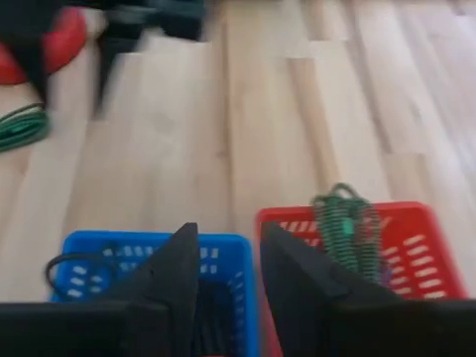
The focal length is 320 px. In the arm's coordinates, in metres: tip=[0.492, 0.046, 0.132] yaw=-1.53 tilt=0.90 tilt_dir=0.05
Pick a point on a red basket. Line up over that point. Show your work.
Red basket: pixel (423, 252)
Going straight down, the gripper lands at: (221, 301)
Offset right in the picture: about 0.129 m
Offset up in the picture: about 0.025 m
Picture right, in the arm's axes = (cos(yaw), sin(yaw)) = (cos(-1.53), sin(-1.53)) = (0.041, -0.999)
Picture up, in the arm's axes = (-sin(yaw), cos(yaw)) = (0.999, 0.041)
Move = offset right * picture right + offset up * picture up = 0.129 * (0.041, -0.999) + 0.025 * (0.999, 0.041) = (0.030, -0.128) m
New position = tip + move = (0.492, 0.046) + (0.030, -0.128) = (0.522, -0.082) m
Distance to move = sqrt(0.030^2 + (-0.128)^2) = 0.131 m
Lined up to begin with (within 0.02 m)? 0.131 >= 0.02, so no
